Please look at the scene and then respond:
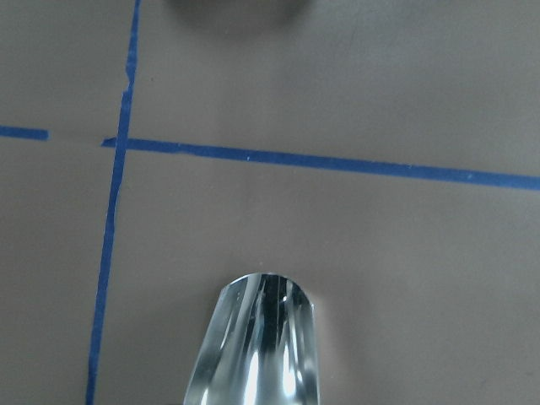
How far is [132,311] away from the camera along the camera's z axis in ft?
1.098

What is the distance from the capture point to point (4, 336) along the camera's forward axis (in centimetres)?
35.4

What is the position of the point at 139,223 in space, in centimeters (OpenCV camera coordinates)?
(-11.3, 1.9, 33.5)

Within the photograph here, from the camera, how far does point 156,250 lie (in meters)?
0.332

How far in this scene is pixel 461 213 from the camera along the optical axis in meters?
0.294

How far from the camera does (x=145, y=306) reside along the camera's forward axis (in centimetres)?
33.3

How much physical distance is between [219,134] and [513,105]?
0.226m

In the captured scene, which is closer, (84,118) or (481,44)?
(481,44)

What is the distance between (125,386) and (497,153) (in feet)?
1.164

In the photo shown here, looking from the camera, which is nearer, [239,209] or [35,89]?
[239,209]

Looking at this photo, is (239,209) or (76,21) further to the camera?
(76,21)

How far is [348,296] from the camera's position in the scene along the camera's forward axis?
0.306m

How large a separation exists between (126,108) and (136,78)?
0.027 metres

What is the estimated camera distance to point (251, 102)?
12.65 inches

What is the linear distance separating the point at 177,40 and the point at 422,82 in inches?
8.04

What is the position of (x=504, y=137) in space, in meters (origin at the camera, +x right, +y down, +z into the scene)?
(0.174, -0.047, 0.290)

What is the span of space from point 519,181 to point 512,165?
0.013m

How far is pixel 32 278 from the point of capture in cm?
35.1

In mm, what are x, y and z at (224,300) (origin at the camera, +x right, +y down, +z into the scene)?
(-38, 81, 316)

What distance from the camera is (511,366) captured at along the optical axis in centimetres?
28.6

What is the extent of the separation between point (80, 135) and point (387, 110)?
264 millimetres
